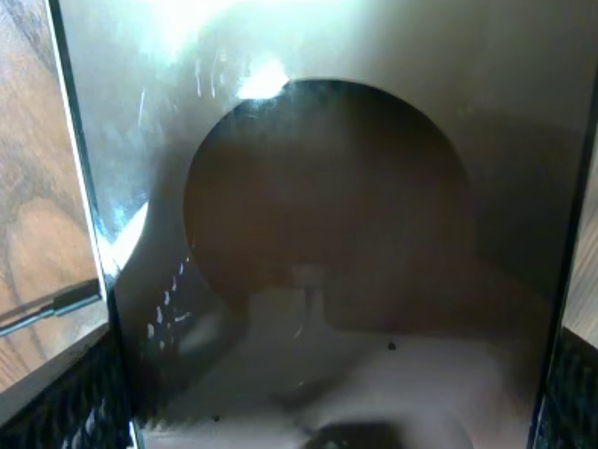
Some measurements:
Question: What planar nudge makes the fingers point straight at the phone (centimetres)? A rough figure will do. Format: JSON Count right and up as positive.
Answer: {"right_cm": 0, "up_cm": 5}

